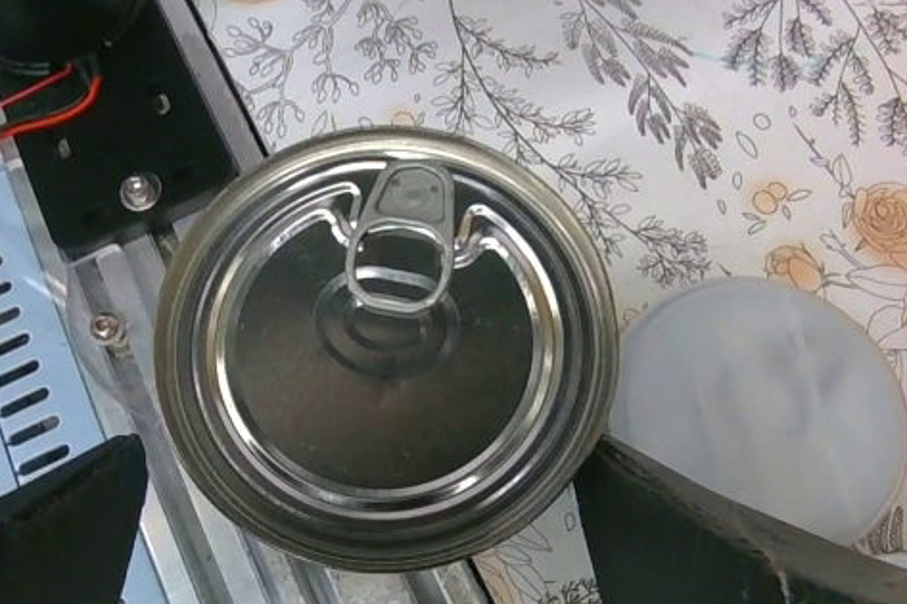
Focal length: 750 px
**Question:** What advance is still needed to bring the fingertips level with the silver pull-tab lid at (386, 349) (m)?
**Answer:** Around 0.008 m forward.

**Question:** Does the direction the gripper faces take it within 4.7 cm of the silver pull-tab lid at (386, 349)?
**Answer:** yes

